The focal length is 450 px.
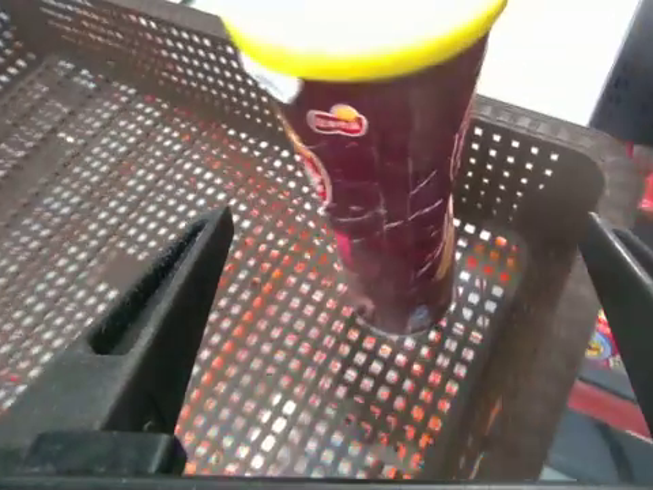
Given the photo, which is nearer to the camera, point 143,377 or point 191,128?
point 143,377

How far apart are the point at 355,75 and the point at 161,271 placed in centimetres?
6.0

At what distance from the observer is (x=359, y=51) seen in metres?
0.093

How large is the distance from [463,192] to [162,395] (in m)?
0.232

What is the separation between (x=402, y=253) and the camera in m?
0.165

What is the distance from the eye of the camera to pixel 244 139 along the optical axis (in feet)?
1.192

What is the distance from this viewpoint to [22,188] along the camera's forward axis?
384 mm

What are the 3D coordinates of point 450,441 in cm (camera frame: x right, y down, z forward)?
(6.9, 10.9, 24.2)

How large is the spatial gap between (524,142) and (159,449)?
0.740ft

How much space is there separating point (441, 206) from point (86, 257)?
0.283 meters

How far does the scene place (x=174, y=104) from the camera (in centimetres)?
38.9

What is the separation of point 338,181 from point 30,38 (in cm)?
43.2

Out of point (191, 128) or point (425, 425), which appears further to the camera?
point (191, 128)

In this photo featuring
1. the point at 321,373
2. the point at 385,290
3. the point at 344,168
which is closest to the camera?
the point at 344,168

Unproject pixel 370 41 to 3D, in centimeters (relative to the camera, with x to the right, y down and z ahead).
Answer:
(0.9, -4.2, 9.2)

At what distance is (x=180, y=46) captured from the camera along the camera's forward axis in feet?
1.087

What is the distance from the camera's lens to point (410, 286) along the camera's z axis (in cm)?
19.0

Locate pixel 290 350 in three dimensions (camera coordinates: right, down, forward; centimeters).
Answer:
(-2.1, 6.5, 28.1)

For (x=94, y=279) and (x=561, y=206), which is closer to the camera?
(x=561, y=206)

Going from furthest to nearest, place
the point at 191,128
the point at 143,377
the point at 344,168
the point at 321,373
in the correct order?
the point at 191,128
the point at 321,373
the point at 344,168
the point at 143,377

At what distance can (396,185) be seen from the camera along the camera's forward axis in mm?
131

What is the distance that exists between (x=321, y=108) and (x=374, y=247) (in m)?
0.064

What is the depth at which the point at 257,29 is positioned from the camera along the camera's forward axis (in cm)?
10.6
